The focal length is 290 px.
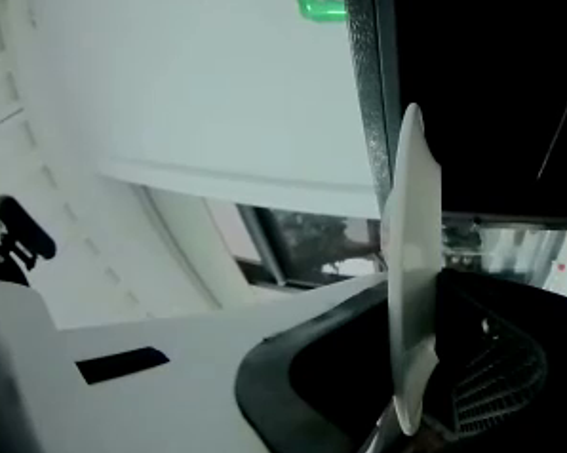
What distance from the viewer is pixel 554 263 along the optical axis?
0.929 meters

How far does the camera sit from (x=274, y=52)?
599mm

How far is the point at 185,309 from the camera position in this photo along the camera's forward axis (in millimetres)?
2394

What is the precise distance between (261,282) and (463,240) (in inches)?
49.46

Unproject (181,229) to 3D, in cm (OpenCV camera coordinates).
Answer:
(-59.9, 3.1, 188.4)

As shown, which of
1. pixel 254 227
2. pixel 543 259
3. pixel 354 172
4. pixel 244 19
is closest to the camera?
pixel 244 19

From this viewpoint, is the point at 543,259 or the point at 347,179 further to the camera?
the point at 543,259

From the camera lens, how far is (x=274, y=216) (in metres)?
1.557

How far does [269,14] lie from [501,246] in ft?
4.649

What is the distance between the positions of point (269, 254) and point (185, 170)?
0.773m

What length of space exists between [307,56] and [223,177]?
53.0 centimetres

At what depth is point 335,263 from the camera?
1.645 meters

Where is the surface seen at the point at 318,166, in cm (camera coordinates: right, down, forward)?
(8.8, -15.7, 78.5)

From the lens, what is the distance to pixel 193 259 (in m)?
2.109

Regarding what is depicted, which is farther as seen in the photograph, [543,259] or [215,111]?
[543,259]

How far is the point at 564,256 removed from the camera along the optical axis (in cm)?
85.6

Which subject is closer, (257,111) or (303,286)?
(257,111)

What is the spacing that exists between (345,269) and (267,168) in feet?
3.116

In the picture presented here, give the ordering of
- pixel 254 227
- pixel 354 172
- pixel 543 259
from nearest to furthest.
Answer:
pixel 354 172
pixel 543 259
pixel 254 227

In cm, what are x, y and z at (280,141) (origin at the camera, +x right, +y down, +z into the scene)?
(-1.6, -21.9, 78.2)

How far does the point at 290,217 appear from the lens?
1524mm

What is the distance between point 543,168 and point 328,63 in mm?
491

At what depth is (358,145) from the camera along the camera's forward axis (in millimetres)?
677
